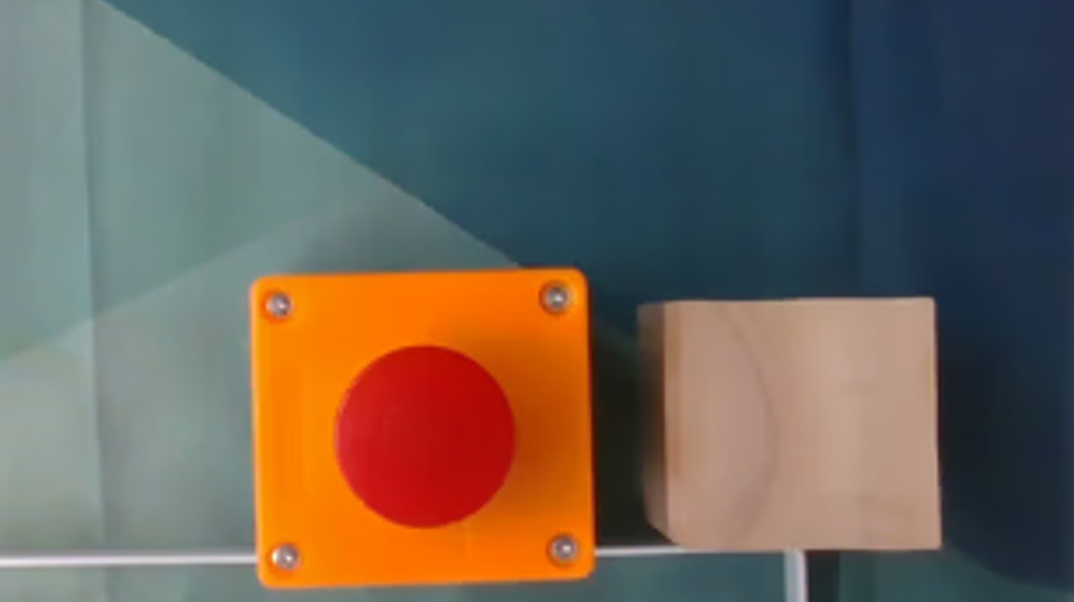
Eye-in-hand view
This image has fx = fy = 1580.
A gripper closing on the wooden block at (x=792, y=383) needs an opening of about 7 centimetres.
